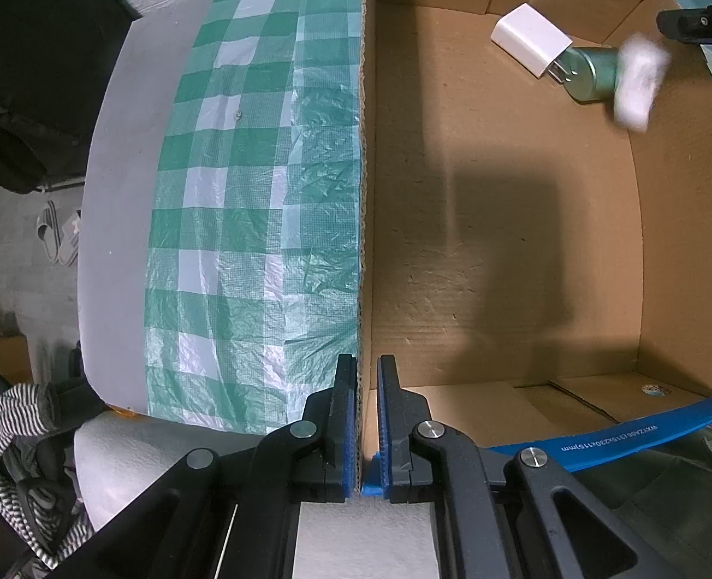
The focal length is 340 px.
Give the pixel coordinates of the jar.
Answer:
(638, 83)

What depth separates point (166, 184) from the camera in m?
0.21

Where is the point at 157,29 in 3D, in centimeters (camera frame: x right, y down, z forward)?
(-19.9, -25.4, 21.0)

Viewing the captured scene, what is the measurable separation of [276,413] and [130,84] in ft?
1.02

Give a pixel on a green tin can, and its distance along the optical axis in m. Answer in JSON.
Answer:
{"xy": [591, 75], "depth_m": 0.160}

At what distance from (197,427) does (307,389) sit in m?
0.10

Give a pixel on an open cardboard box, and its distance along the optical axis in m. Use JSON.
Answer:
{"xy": [502, 236], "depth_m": 0.199}

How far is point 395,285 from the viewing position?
0.20m

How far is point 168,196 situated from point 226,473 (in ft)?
0.70

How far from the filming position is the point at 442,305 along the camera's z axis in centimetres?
20.3

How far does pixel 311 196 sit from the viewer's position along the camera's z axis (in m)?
0.21

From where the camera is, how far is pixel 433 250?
0.664 ft

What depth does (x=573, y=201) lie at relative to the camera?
0.20 meters

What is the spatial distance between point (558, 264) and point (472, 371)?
3.67 inches

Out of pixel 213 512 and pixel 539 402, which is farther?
pixel 539 402

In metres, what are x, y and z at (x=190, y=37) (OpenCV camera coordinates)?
(-0.151, -0.224, 0.209)

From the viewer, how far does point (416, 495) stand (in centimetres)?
6.6

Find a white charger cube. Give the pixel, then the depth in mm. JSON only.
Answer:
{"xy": [528, 39], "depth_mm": 167}

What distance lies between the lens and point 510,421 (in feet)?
0.48

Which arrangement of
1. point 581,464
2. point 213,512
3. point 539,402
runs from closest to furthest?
point 213,512, point 581,464, point 539,402
